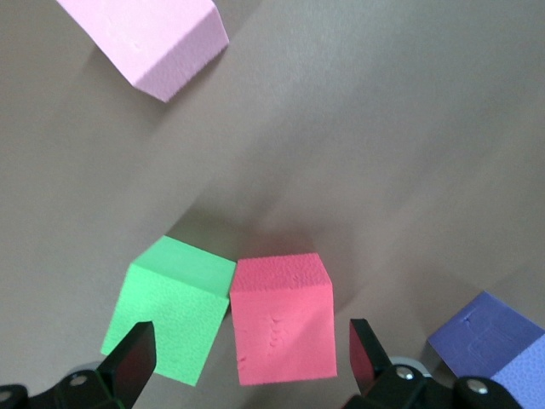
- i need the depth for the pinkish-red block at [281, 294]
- ~19.2 cm
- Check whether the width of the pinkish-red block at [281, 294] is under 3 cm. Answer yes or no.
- no
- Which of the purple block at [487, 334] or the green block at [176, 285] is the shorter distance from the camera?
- the green block
